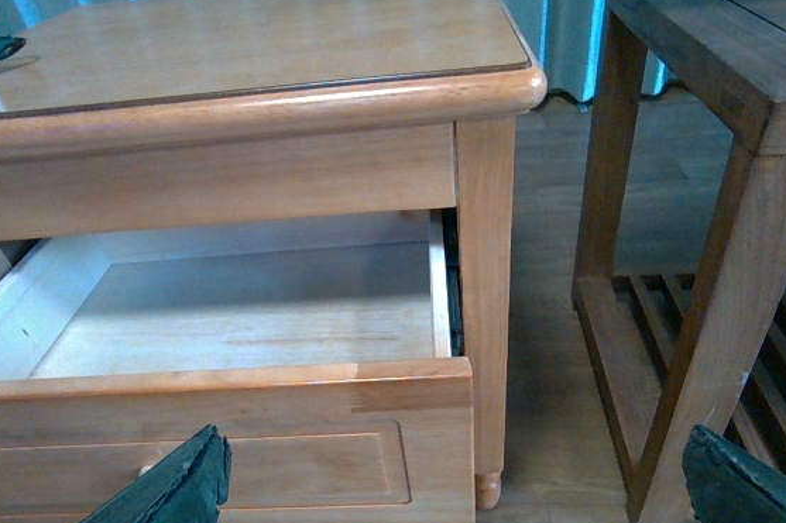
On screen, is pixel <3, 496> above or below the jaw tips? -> below
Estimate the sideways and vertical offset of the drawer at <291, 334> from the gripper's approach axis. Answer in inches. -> left by 3.9 inches / down by 7.1 inches
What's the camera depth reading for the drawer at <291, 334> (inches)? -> around 18.5 inches
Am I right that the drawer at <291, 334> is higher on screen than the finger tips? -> yes
